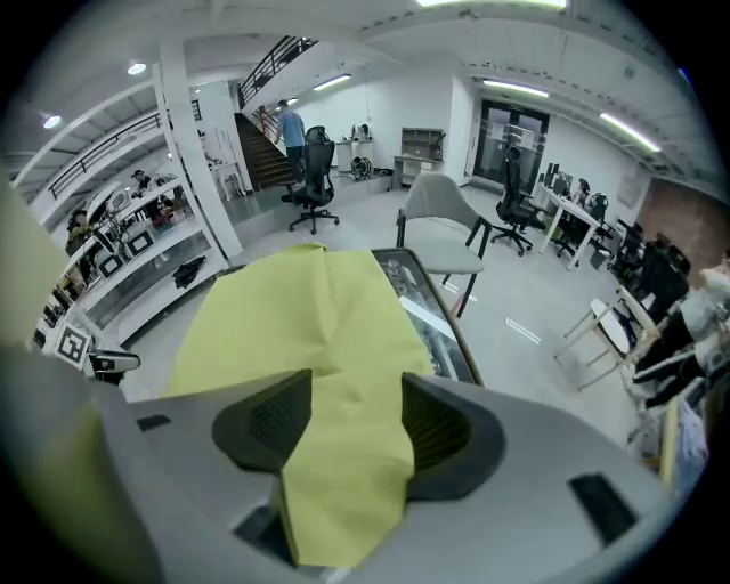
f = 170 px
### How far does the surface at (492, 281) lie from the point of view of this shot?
131.8 cm.

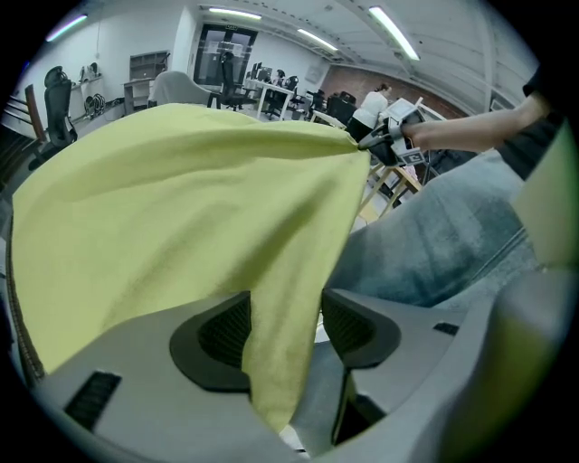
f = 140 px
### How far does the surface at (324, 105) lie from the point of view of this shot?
349.9 cm.

